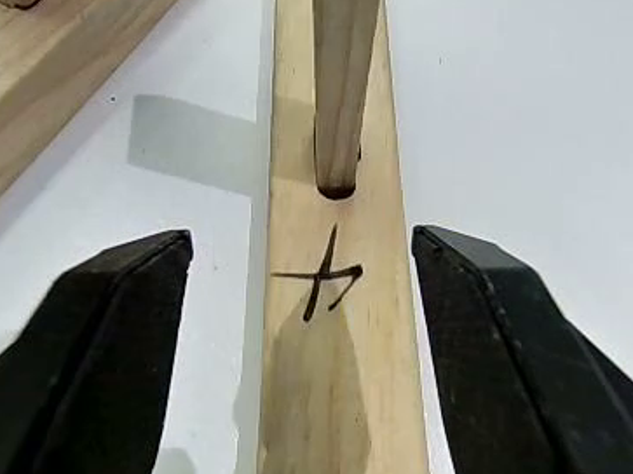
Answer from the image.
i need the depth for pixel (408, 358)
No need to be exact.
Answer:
Roughly 12 centimetres.
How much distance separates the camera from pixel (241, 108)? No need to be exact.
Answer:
Roughly 17 centimetres.
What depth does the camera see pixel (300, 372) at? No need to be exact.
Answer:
Roughly 12 centimetres.
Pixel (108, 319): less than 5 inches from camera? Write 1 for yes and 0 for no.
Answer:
1
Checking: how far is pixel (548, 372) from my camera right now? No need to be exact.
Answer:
Roughly 6 centimetres.
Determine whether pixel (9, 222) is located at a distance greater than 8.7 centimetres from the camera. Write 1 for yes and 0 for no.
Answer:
1
